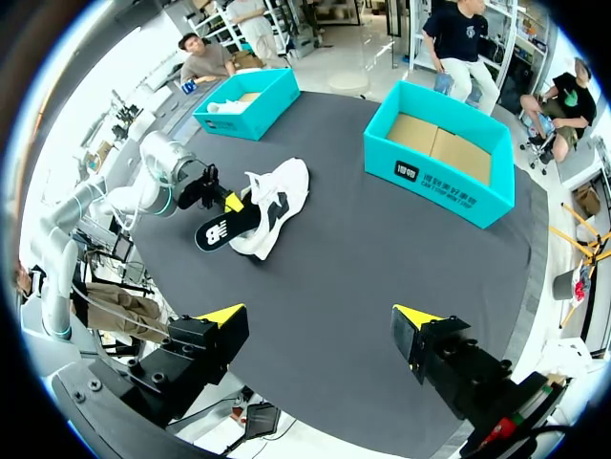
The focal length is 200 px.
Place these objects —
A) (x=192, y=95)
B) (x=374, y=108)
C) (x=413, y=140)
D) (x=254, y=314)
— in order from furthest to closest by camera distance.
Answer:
(x=192, y=95) → (x=374, y=108) → (x=413, y=140) → (x=254, y=314)

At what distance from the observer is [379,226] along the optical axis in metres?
0.462

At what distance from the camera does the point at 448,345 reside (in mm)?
63

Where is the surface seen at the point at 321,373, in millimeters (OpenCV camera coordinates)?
(2, 315, 382)

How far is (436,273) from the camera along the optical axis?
1.312 feet

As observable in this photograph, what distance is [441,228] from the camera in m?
0.427

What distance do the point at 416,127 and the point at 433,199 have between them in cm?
26.9

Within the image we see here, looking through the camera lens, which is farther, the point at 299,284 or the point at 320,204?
the point at 320,204

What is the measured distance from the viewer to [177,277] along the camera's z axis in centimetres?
54.1

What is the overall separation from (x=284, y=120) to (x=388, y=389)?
88.7cm

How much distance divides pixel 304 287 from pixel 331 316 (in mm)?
92

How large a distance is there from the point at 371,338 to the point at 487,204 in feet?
1.288

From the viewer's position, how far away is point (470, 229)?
0.409 m

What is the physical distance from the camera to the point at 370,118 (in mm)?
576

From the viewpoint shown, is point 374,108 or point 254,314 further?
point 374,108

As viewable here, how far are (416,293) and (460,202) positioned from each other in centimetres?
23.5

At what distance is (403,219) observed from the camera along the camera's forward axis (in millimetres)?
454

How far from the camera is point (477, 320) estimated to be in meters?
0.338

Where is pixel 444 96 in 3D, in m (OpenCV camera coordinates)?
(0.359, -0.403, 0.393)

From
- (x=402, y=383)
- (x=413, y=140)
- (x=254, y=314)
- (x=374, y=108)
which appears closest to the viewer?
(x=402, y=383)

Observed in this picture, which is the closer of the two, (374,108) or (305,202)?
(305,202)

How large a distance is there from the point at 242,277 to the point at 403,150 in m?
0.491

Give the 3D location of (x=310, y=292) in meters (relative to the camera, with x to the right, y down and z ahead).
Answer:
(-0.022, 0.130, 0.447)
